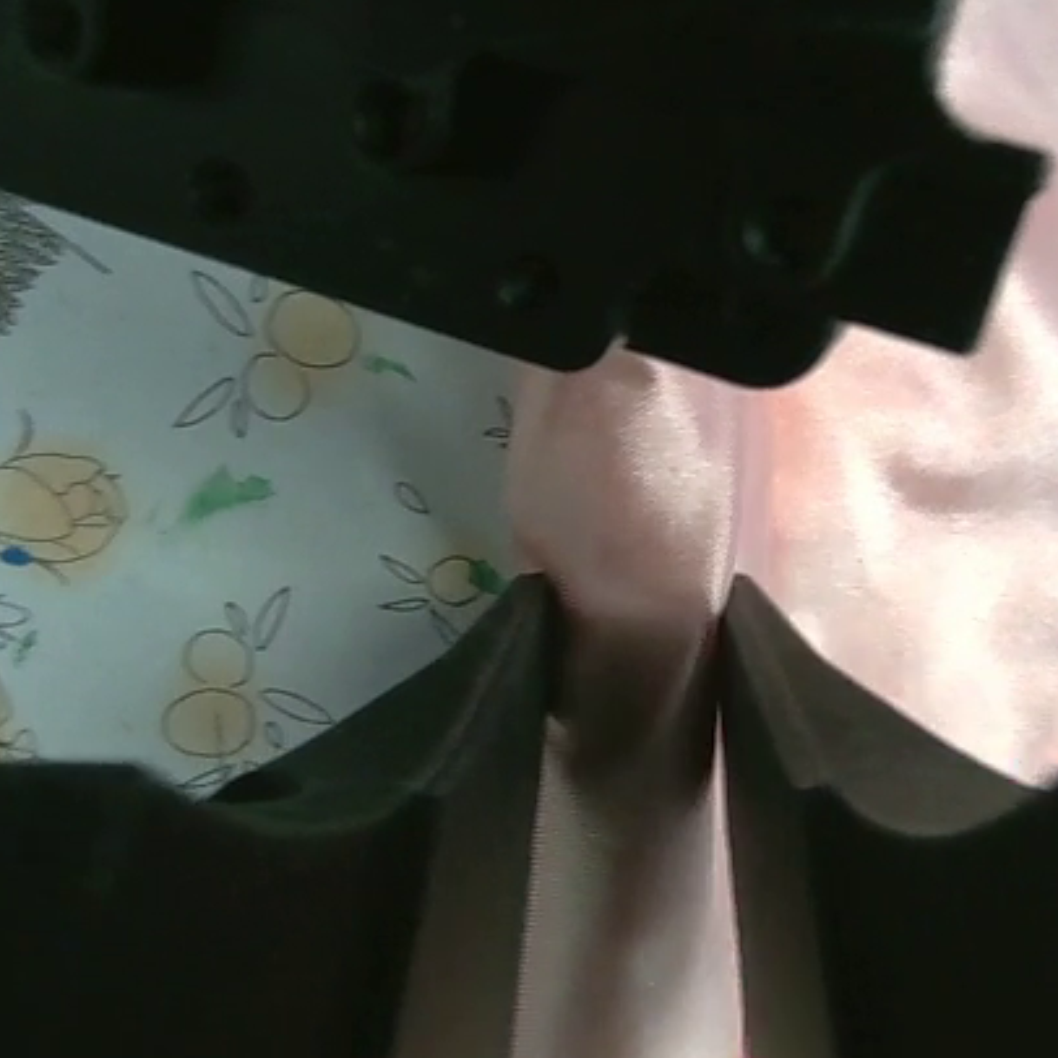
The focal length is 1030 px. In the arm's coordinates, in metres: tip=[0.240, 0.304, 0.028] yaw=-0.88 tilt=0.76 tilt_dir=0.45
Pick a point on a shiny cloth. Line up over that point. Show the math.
Shiny cloth: at (988, 530)
Spot straight below the gripper: (635, 594)
Gap right in the image ≈ 0.066 m
Gap up in the image ≈ 0.003 m
Image right, in the arm's axes = (cos(yaw), sin(yaw)) = (cos(-0.88), sin(-0.88)) = (0.637, -0.771)
Image up, in the arm's axes = (-sin(yaw), cos(yaw)) = (0.771, 0.637)
Move = gap right · image right + gap up · image up = 0.066 · (0.637, -0.771) + 0.003 · (0.771, 0.637) = (0.044, -0.049) m
New position = tip + move = (0.240, 0.304) + (0.044, -0.049) = (0.284, 0.255) m
Length of the move = √(0.044² + (-0.049)²) = 0.066 m
Already lined up (within 0.02 m)? 0.066 ≥ 0.02, so no
